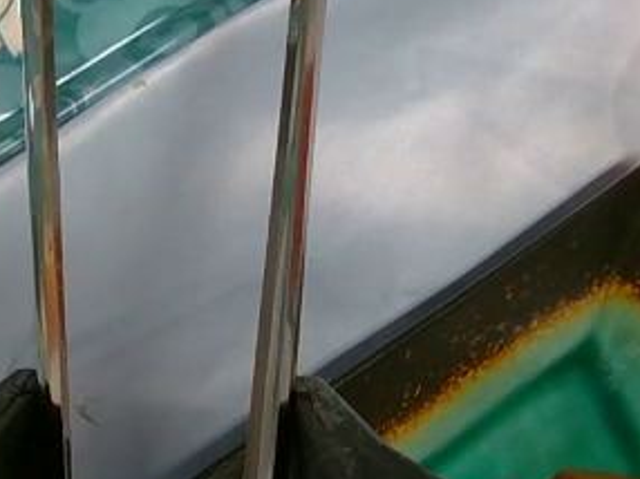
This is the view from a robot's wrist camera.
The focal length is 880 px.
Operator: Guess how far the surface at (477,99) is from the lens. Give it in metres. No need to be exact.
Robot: About 0.26 metres.
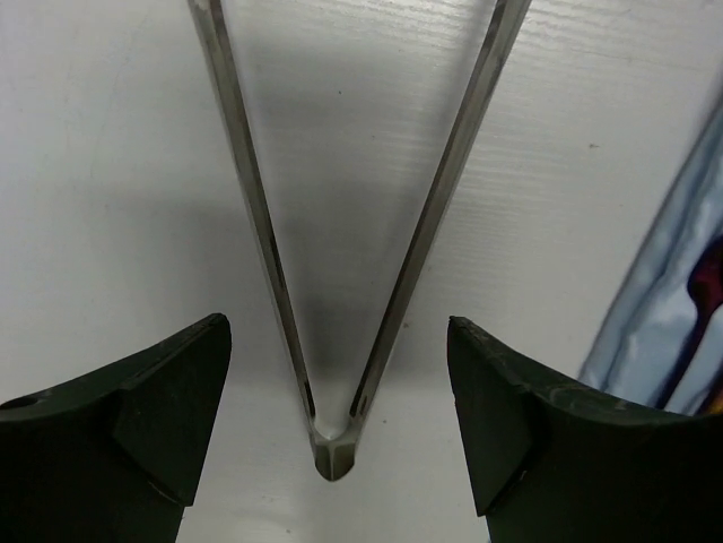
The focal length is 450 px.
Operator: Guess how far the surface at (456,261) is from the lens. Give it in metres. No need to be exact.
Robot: About 0.18 metres.
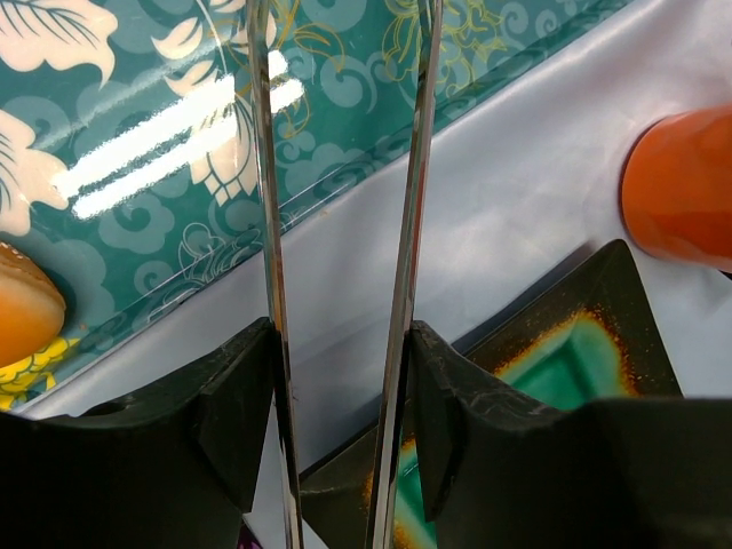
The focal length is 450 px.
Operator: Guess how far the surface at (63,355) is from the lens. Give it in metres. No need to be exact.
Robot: About 0.18 metres.
